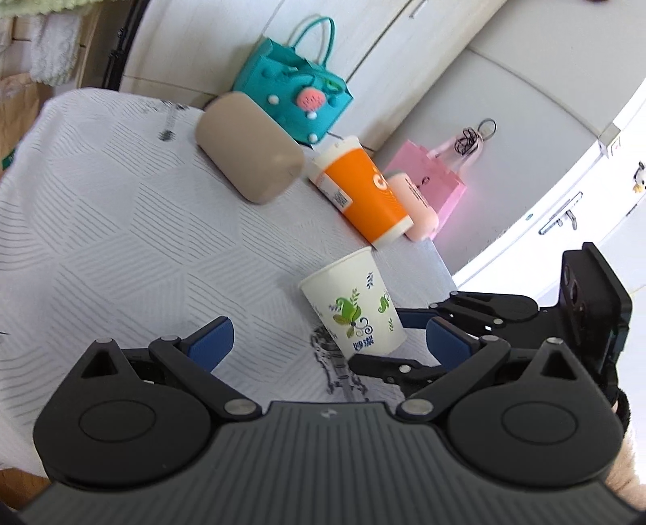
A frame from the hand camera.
Query: I wonder if the teal bag at (293, 87) is further away from the camera than the surface at (545, 332).
[A] Yes [B] No
Result: [A]
Query: How much deeper does the surface at (306, 155) sit in the image than the surface at (266, 364)?
[A] 13.1 cm [B] 23.6 cm
Result: [B]
Query: Is the surface at (161, 356) or the surface at (253, 482) the nearer one?
[A] the surface at (161, 356) [B] the surface at (253, 482)
Result: [B]
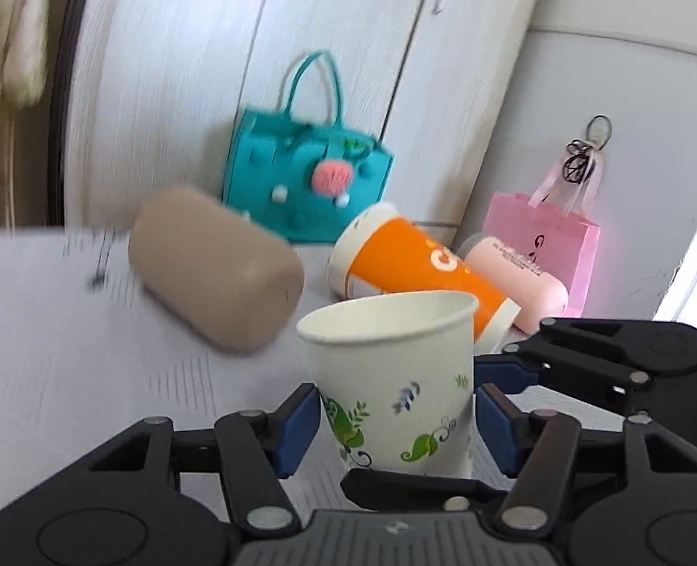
Query: I wonder if the beige cylinder at (214, 275) is further away from the camera than the surface at (480, 2).
[A] No [B] Yes
Result: [A]
Query: Is the pink tumbler at (517, 281) or the teal bag at (308, 170) the nearer one?
[A] the teal bag [B] the pink tumbler
Result: [B]
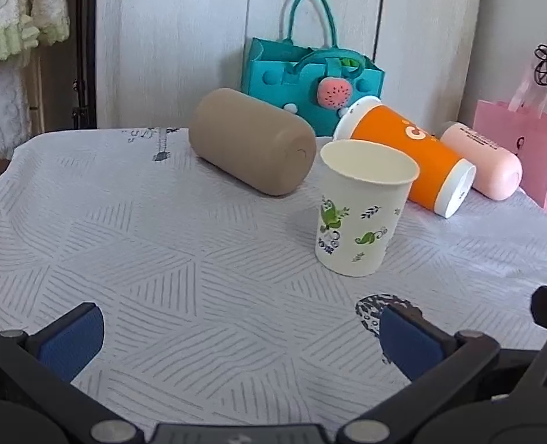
Query: I wonder if the orange cup at (430, 163) is further away from the camera than the surface at (523, 55).
[A] No [B] Yes
Result: [A]
Query: Is the grey patterned cloth at (174, 254) or the teal felt bag at (307, 81) the nearer one?
[A] the teal felt bag [B] the grey patterned cloth
Result: [B]
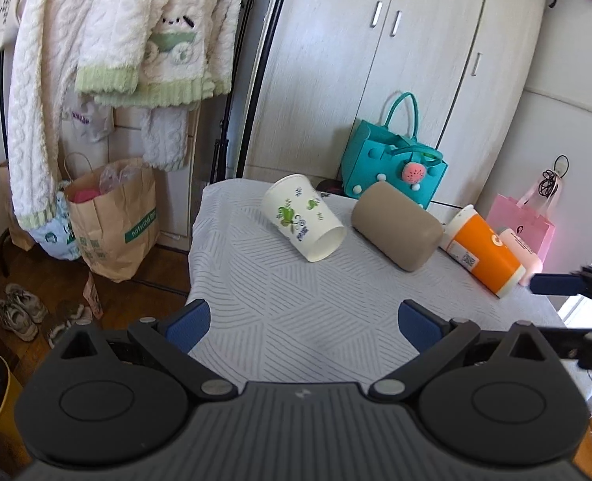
Query: I wonder if the pink bag at (530, 222) is further away from the camera than the grey patterned table at (297, 305).
[A] No [B] Yes
Result: [B]
Query: Is the teal handbag at (392, 171) or the surface at (153, 7) the nearer one?
[A] the surface at (153, 7) [B] the teal handbag at (392, 171)
Result: [A]
